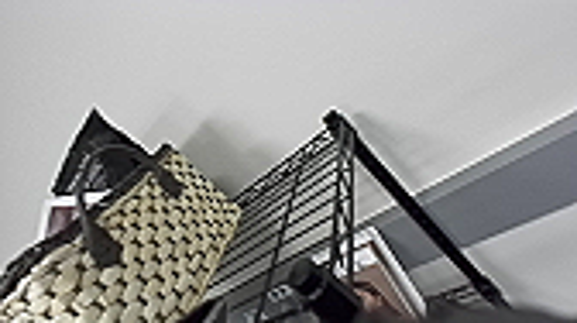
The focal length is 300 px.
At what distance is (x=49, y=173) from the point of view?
2.507 ft

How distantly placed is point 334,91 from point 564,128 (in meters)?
0.331

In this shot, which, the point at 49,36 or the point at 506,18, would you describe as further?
the point at 49,36

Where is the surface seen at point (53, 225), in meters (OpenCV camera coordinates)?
(-0.377, 0.101, 0.495)

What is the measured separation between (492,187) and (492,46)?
0.213 meters

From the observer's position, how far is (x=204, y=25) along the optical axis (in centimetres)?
51.2

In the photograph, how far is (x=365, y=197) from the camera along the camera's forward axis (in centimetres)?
58.0

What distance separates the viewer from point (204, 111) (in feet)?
1.927

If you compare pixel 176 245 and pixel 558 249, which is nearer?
pixel 176 245

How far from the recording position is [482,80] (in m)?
0.446

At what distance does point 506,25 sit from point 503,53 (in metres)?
0.036

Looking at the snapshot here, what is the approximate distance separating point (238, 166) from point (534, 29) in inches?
20.56

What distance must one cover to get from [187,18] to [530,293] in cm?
82.6

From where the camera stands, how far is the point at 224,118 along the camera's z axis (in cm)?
58.4

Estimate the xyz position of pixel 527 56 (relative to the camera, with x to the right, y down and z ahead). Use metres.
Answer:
(0.348, -0.152, 0.418)

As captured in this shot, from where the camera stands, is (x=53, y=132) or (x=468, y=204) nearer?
(x=468, y=204)

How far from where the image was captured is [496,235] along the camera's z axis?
51.9cm

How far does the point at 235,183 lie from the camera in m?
0.651

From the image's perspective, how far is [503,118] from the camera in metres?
0.461

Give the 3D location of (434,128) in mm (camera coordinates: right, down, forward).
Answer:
(255, -58, 494)

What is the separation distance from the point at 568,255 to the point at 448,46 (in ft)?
1.430
